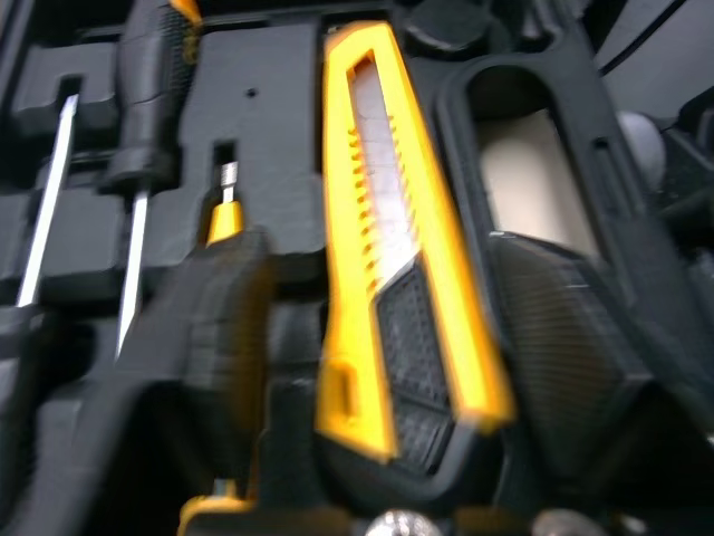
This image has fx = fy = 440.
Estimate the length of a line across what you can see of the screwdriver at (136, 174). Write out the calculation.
Actual size ≈ 2.0 cm
Endpoints: (108, 170), (174, 181)
Size in the image = √((174 − 108)² + (181 − 170)²) = 67 px
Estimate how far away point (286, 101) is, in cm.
14.4
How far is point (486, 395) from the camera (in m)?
0.081
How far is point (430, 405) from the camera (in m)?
0.083
